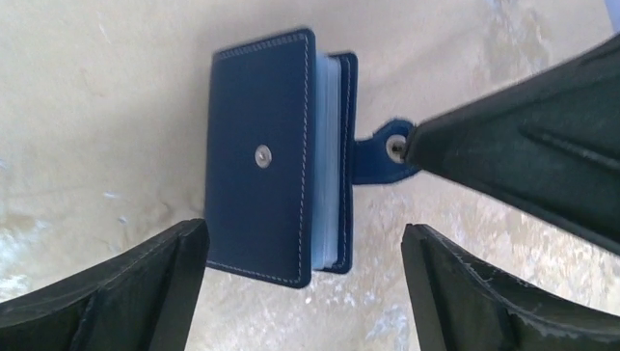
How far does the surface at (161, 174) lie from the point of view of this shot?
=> Estimated at 210 mm.
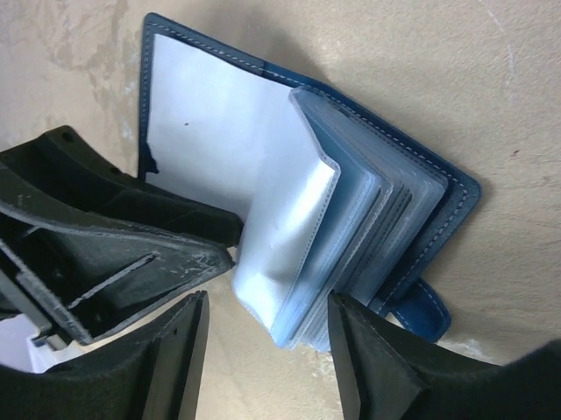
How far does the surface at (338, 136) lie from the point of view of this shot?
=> Estimated at 130 mm.
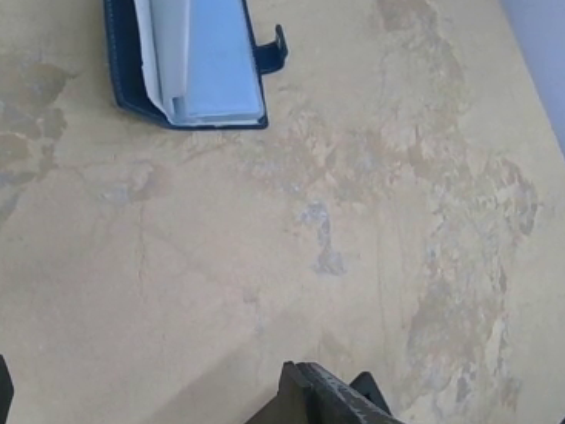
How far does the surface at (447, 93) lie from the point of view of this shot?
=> Estimated at 631 mm.
